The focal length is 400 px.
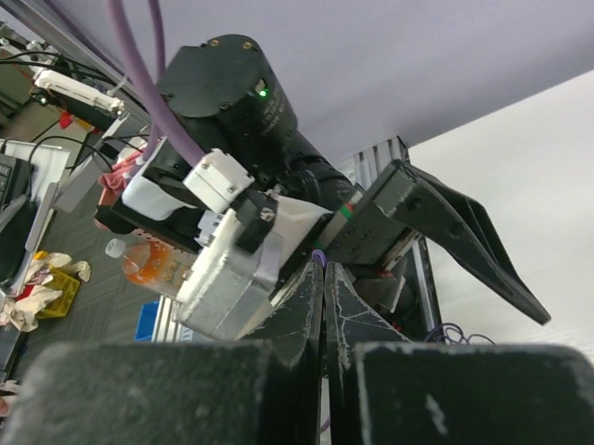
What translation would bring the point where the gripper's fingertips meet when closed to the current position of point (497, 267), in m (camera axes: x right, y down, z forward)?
(0.093, 0.006, 0.049)

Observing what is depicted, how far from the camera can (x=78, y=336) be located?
2.627 meters

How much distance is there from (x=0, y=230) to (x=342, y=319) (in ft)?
1.684

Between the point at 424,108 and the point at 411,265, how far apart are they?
280 millimetres

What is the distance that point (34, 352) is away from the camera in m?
2.862

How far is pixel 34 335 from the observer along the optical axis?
2987 mm

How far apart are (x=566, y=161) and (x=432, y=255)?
0.708 ft

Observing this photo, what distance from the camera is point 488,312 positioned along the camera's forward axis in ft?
1.566

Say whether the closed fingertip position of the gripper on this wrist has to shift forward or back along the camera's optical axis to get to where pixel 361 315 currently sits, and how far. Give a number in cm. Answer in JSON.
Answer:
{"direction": "back", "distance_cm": 5.8}

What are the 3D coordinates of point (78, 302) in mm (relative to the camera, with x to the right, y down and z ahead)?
(-1483, 549, 2843)

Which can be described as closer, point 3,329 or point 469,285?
point 469,285

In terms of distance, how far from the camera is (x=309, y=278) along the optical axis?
12.2 cm

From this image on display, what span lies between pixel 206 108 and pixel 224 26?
1.371 feet

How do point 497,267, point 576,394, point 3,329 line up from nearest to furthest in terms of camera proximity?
point 576,394 → point 497,267 → point 3,329

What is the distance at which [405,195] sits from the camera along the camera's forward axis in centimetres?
17.3

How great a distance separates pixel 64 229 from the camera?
366.0cm

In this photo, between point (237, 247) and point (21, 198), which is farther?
point (21, 198)

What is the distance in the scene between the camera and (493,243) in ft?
0.756

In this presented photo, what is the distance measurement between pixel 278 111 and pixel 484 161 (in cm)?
46.5

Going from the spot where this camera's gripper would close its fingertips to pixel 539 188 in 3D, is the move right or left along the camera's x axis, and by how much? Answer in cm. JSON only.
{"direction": "right", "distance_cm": 31.5}

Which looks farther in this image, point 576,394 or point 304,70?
point 304,70

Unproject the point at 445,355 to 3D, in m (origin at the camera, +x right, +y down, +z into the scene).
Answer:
(0.012, 0.011, 0.032)

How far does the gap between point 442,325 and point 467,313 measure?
3.6 centimetres

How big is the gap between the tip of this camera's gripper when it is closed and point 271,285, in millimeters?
23

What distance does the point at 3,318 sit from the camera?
9.536ft

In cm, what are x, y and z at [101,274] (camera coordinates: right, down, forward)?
(-131.8, 35.7, 282.2)

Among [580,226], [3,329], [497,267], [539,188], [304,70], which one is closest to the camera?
[497,267]
